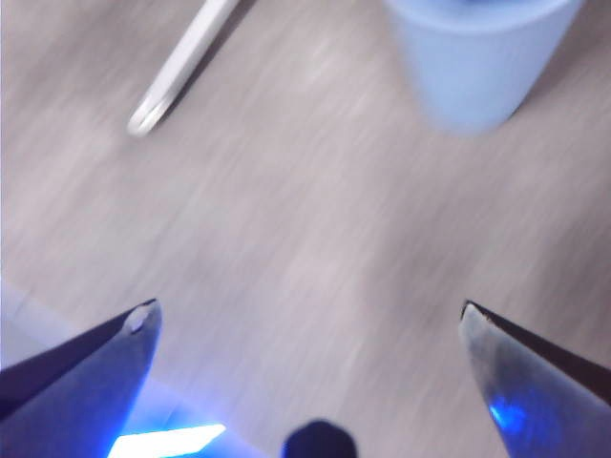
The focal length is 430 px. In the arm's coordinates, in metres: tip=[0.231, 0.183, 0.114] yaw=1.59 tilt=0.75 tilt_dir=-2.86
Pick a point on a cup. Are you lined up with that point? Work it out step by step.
Cup: at (477, 67)
Going straight down, the gripper lands at: (357, 341)
Gap right in the picture ≈ 0.060 m
Gap up in the picture ≈ 0.092 m
Picture right, in the arm's axes = (cos(yaw), sin(yaw)) = (cos(1.59), sin(1.59)) = (-0.019, 1.000)
Picture up, in the arm's axes = (-sin(yaw), cos(yaw)) = (-1.000, -0.019)
Move = gap right × picture right + gap up × picture up = 0.060 × (-0.019, 1.000) + 0.092 × (-1.000, -0.019) = (-0.093, 0.058) m
Target = tip + move = (0.231, 0.183) + (-0.093, 0.058) = (0.138, 0.241) m
Length of the move = √((-0.093)² + 0.058²) = 0.110 m
Lined up (within 0.02 m)? 0.110 ≥ 0.02, so no
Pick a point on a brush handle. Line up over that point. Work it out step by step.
Brush handle: at (182, 67)
Going straight down, the gripper lands at: (357, 341)
Gap right in the picture ≈ -0.116 m
Gap up in the picture ≈ 0.187 m
Picture right, in the arm's axes = (cos(yaw), sin(yaw)) = (cos(1.59), sin(1.59)) = (-0.019, 1.000)
Picture up, in the arm's axes = (-sin(yaw), cos(yaw)) = (-1.000, -0.019)
Move = gap right × picture right + gap up × picture up = -0.116 × (-0.019, 1.000) + 0.187 × (-1.000, -0.019) = (-0.185, -0.120) m
Target = tip + move = (0.231, 0.183) + (-0.185, -0.120) = (0.046, 0.063) m
Length of the move = √((-0.185)² + (-0.120)²) = 0.221 m
Lined up before moving (within 0.02 m)? 0.221 ≥ 0.02, so no
